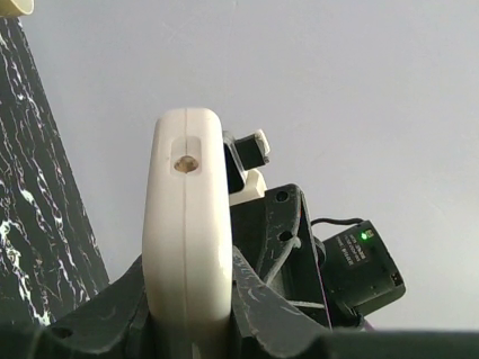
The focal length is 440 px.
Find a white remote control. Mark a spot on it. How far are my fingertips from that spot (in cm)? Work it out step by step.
Where the fingertips would meet: pixel (192, 254), depth ≈ 14.9 cm
White remote control: pixel (187, 222), depth ≈ 8.2 cm
Ahead = object depth − fingertip depth = 8.2 − 14.9 = -6.7 cm
Right of the fingertips ≈ 0.0 cm
Down from the fingertips ≈ -1.5 cm
Distance = √(ahead² + right² + down²) = √((-6.7)² + 0.0² + (-1.5)²) = 6.9 cm
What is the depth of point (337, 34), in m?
0.721
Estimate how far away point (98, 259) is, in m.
0.710
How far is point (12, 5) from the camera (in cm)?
49.7
